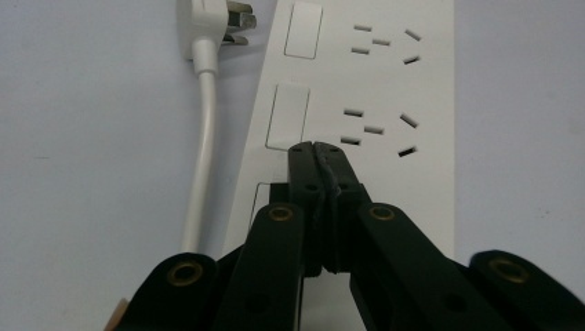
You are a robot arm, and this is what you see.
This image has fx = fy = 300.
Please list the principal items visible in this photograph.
Power strip, plug with cord, gripper
What's the z-distance of the power strip at (387, 88) from the camera?
~5.2in
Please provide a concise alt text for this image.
A dark robotic gripper is positioned over a power strip, with a plug and its cord lying to the left.
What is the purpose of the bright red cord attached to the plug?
The cord is white, not red.
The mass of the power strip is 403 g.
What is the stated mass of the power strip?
403 g
